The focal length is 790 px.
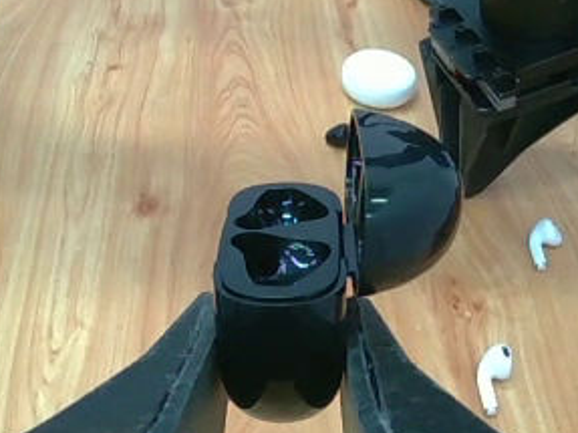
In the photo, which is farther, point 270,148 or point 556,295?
point 270,148

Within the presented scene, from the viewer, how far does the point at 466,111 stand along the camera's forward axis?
390mm

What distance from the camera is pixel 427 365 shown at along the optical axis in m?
0.357

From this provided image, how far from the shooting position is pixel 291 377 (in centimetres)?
11.6

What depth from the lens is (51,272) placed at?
1.232ft

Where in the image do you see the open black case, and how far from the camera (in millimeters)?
(282, 250), 124 millimeters

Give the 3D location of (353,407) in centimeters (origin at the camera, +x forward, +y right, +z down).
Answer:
(9.6, 0.8, 2.4)

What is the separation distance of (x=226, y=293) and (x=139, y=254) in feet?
0.927

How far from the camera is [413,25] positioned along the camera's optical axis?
58.6 centimetres

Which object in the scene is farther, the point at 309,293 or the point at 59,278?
the point at 59,278

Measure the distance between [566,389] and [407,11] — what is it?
344 mm

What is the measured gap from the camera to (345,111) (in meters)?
0.495

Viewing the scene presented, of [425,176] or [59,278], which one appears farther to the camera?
[59,278]

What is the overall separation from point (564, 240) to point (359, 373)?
0.354m

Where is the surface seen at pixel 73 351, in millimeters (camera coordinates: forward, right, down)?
(344, -93, 59)

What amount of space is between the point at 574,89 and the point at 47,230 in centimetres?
27.0

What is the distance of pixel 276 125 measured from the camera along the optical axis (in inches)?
18.80

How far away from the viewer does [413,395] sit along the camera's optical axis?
3.74 inches
